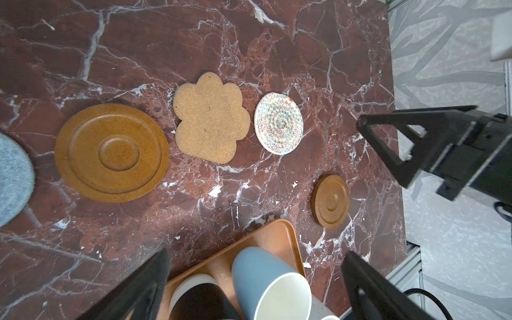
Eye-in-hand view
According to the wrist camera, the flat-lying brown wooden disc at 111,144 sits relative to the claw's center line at 0.6 cm up.
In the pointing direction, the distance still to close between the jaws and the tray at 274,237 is 17.1 cm.
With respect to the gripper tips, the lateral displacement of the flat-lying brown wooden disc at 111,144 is 16.9 cm left.
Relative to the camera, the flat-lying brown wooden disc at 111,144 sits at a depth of 21.3 cm.
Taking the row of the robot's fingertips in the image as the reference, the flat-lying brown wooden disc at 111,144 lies above it.
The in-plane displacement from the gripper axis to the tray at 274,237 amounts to 3.8 cm right and 17.6 cm down.
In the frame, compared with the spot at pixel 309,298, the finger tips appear higher.
